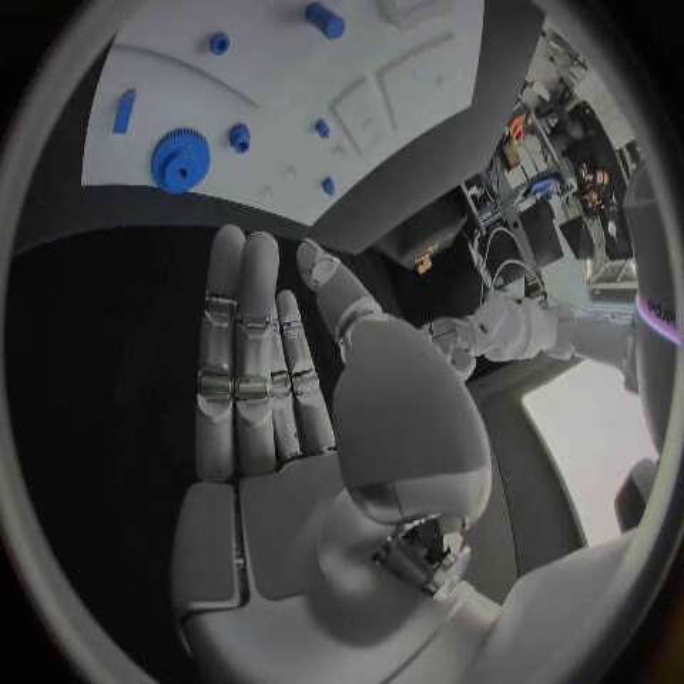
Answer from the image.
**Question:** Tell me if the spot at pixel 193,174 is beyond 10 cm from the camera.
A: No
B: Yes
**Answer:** B

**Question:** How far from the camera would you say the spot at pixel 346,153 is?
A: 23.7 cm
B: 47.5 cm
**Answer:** A

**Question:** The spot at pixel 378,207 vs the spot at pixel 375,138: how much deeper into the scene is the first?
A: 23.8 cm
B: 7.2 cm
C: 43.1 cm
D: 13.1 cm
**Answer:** A

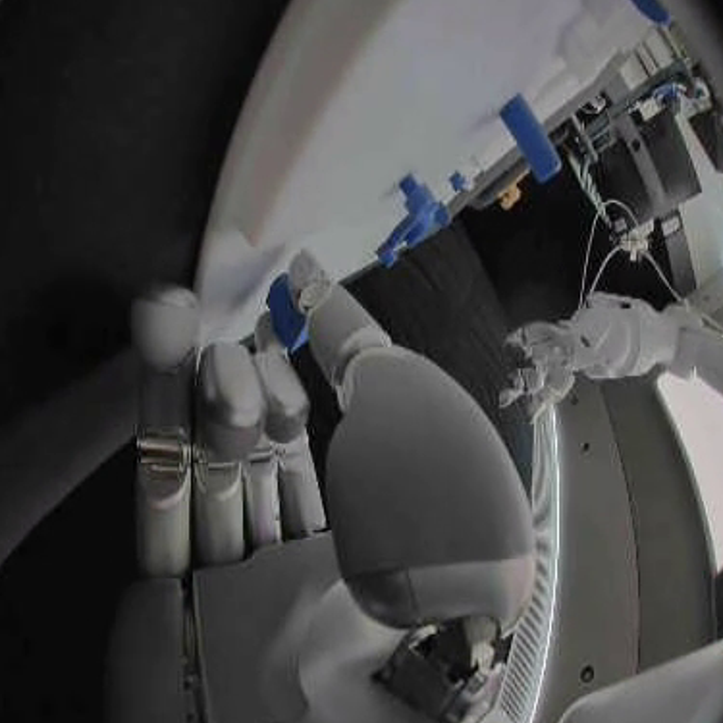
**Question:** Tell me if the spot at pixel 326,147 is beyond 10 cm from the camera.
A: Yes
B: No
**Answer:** B

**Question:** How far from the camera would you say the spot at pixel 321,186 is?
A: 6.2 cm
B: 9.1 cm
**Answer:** A

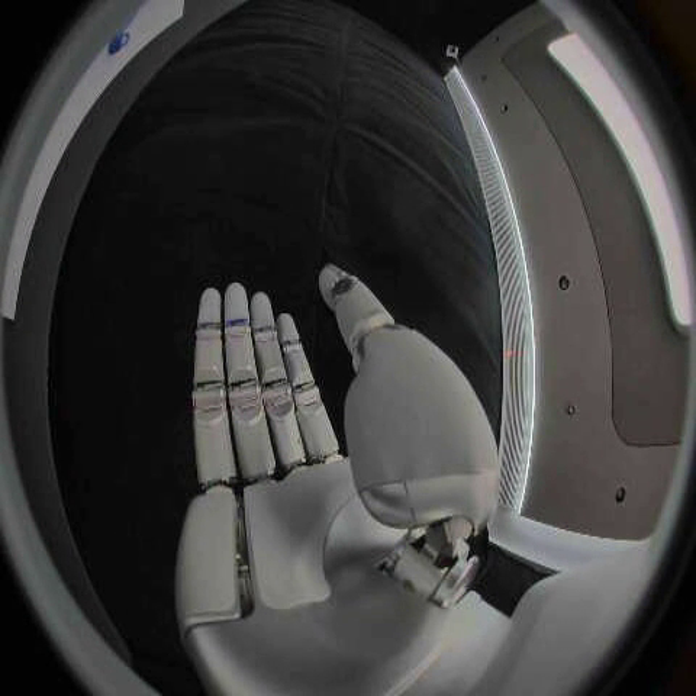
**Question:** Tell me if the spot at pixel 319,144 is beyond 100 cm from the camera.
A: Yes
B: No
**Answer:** B

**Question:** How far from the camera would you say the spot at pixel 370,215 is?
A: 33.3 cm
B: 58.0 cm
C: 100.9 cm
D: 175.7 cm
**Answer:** B

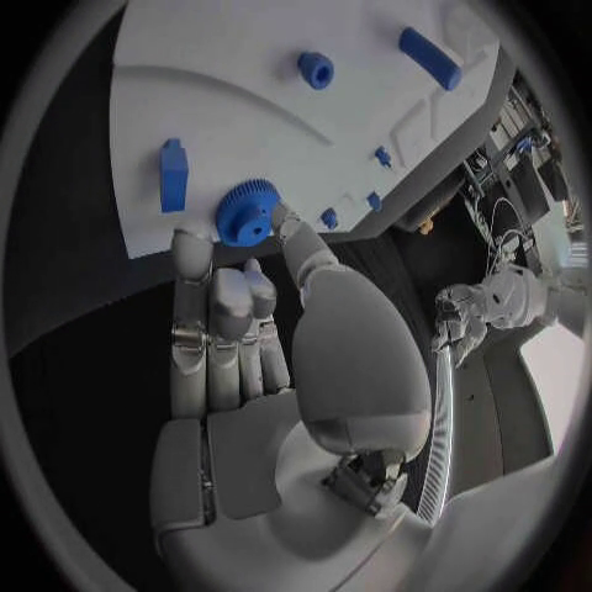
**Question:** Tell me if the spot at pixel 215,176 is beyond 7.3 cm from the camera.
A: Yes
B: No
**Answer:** A

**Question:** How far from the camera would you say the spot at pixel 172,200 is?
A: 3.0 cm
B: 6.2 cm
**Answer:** B

